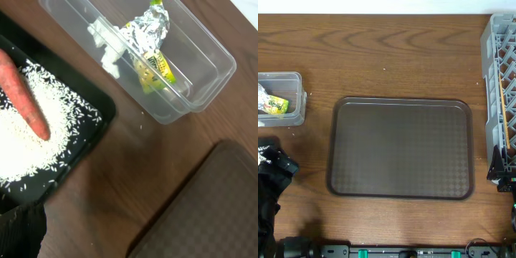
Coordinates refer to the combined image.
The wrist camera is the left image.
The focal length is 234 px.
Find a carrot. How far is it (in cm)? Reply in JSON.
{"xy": [16, 100], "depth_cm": 29.0}
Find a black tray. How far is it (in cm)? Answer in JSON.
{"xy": [99, 114], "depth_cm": 34.7}
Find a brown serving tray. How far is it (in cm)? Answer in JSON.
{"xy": [234, 208], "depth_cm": 38.9}
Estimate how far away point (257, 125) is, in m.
0.473
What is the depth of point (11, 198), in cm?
27.5
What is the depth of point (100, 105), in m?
0.340
